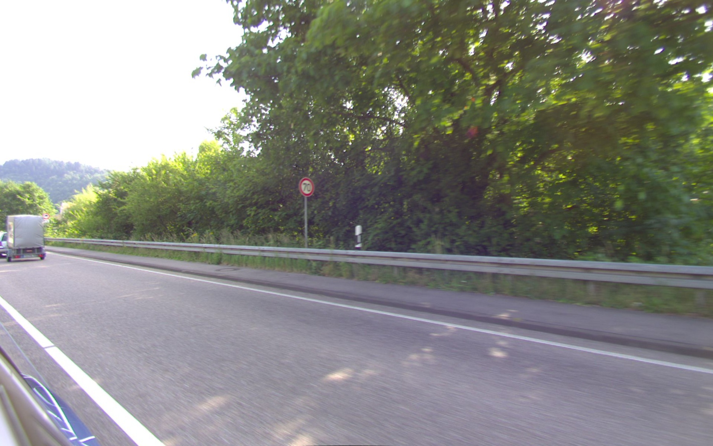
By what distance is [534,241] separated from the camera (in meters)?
8.28

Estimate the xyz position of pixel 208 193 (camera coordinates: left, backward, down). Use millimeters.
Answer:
(6691, -17402, -1284)

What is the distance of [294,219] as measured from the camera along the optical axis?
13858 millimetres

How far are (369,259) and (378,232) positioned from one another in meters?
1.78

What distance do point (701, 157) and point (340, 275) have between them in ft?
28.4

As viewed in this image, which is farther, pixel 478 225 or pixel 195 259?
pixel 195 259

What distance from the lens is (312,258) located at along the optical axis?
10594mm

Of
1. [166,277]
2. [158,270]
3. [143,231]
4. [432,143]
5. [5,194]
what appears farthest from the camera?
[5,194]

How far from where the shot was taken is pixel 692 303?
17.5 feet

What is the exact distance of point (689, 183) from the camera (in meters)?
6.90

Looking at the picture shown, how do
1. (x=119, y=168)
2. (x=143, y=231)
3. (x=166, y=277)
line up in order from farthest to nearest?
(x=119, y=168)
(x=143, y=231)
(x=166, y=277)

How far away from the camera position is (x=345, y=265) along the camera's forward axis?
406 inches

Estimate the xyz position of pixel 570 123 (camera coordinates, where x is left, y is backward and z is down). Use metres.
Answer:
(-4.34, -7.30, -1.88)

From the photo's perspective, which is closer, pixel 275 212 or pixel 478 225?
pixel 478 225

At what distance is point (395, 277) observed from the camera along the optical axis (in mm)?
8634

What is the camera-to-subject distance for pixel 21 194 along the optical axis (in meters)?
68.7

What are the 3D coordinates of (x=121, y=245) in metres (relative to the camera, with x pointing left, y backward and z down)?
(13.45, -21.68, 1.37)

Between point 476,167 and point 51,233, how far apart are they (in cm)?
1950

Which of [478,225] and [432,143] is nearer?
[478,225]

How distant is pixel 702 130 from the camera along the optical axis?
24.5 ft

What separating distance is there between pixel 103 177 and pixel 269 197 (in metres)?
16.7

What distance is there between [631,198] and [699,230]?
209 centimetres

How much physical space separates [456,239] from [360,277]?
8.40ft
